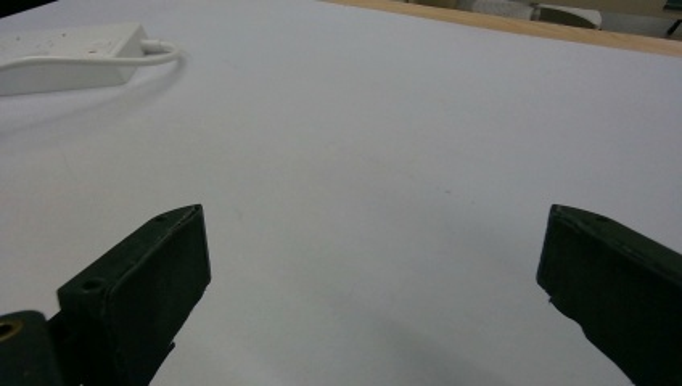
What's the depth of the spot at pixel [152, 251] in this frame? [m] ~0.070 m
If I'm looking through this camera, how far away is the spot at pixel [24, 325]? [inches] ~2.2 in
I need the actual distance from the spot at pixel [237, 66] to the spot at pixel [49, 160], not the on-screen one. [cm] ~16.3 cm
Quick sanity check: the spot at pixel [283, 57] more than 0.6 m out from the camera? no
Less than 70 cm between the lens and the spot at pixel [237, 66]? yes
